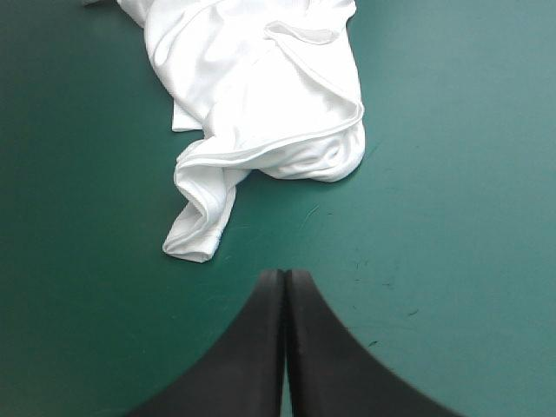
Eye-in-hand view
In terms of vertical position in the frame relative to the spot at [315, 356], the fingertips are further up.
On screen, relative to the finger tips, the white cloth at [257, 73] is higher.
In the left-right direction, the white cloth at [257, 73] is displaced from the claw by 23 millimetres left.
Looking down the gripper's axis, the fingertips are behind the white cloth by 360 millimetres.
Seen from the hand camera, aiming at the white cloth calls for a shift up.
